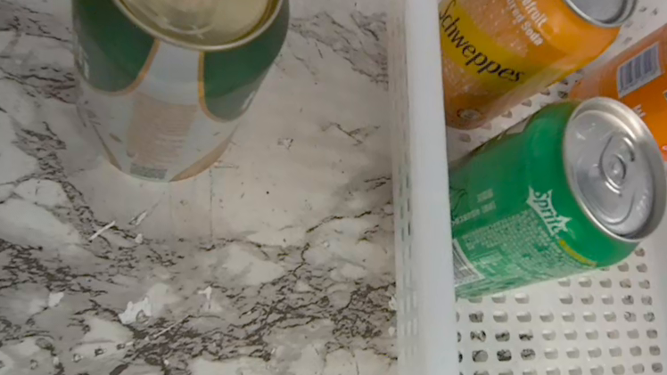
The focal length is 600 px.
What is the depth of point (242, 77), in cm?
19.0
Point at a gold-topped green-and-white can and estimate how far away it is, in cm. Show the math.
Location: (176, 34)
Edge pixels: (75, 37), (288, 20)
Size in the image = sqrt((288 - 75)^2 + (37 - 20)^2) = 214 px
True size ≈ 6.2 cm
Distance from the camera = focal length * true size / size in the image = 600 * 6.2 / 214 = 17.4 cm
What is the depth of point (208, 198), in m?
0.273
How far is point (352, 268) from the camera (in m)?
0.296
